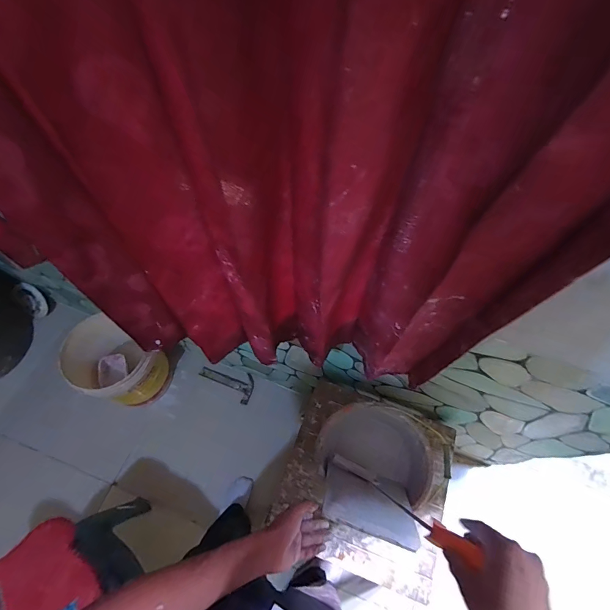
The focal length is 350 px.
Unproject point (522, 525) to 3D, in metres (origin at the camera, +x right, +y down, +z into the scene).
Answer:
(0.890, 0.900, 1.418)

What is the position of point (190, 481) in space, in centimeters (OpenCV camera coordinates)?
(-45.6, 70.4, 138.1)

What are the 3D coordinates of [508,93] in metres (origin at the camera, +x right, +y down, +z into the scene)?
(0.127, -0.132, 0.218)

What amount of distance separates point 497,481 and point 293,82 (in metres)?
1.774

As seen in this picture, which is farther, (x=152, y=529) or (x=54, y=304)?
(x=54, y=304)

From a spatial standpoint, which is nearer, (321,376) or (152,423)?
(321,376)

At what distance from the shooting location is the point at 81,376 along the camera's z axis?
136.4cm

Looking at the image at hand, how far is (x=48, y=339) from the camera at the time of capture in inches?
65.26

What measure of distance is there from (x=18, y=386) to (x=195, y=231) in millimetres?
1633

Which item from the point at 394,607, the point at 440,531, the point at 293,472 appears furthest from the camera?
the point at 394,607

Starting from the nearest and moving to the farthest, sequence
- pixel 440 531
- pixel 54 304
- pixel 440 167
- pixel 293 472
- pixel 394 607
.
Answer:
pixel 440 167
pixel 440 531
pixel 293 472
pixel 394 607
pixel 54 304

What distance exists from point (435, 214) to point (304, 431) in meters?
0.880

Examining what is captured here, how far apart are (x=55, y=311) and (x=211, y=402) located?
906 mm

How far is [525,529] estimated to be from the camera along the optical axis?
55.13 inches

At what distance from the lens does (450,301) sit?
0.448 meters

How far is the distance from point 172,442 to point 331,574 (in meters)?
0.799

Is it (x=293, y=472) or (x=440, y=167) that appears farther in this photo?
(x=293, y=472)

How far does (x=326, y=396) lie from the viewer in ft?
3.707

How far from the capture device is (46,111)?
296mm

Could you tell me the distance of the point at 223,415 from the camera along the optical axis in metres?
1.519

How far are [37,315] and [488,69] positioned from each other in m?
1.986

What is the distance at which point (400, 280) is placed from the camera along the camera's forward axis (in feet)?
1.385

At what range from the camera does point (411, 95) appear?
226 millimetres
